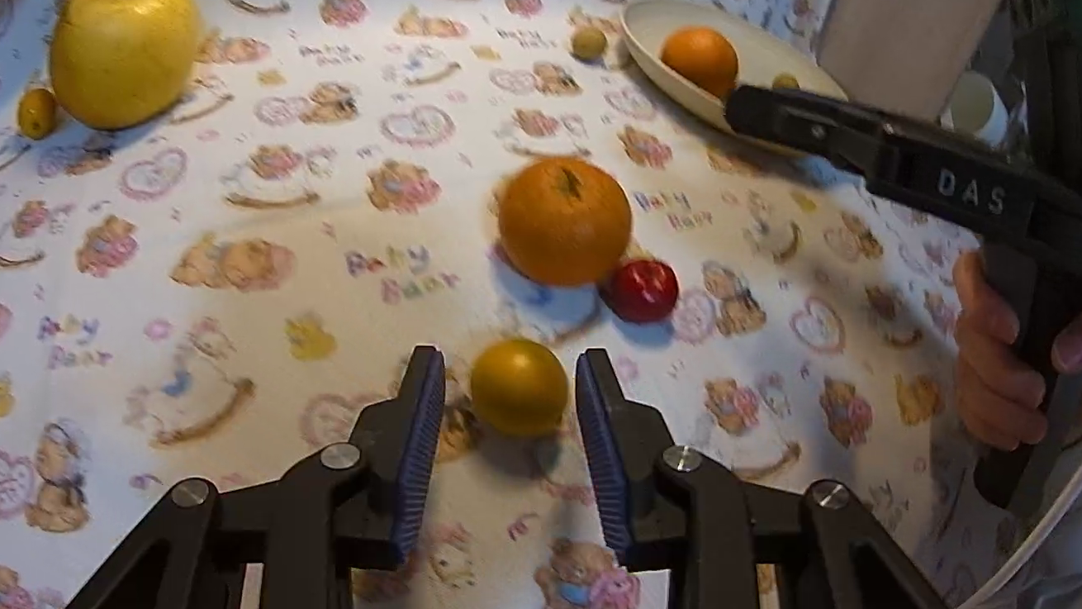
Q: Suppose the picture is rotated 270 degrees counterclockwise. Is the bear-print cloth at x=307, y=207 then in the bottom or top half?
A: Top
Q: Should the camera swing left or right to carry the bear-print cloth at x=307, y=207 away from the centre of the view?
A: Right
